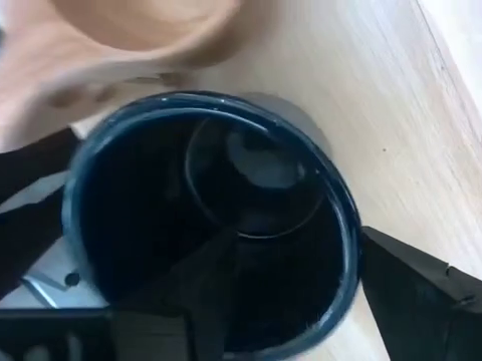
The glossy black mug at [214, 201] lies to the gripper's left.
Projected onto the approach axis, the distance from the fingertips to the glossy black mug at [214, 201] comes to 2.6 in.
